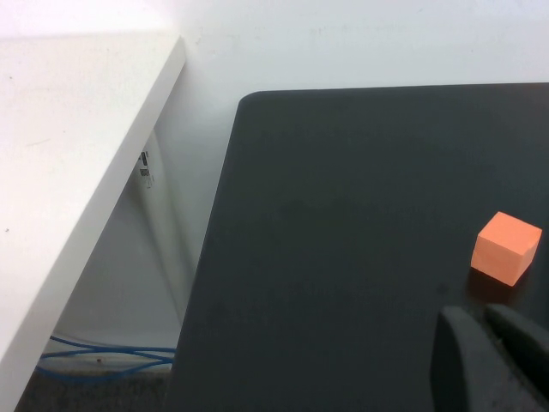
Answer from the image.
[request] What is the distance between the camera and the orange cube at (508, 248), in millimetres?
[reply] 372 millimetres
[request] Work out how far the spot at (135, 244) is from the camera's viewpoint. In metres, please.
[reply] 0.783 metres
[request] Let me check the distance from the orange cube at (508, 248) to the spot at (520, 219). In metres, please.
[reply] 0.074 metres
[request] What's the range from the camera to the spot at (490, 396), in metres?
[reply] 0.079 metres
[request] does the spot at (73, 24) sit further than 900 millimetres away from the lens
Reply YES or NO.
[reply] NO
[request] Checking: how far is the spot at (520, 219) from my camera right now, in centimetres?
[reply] 43.3 centimetres
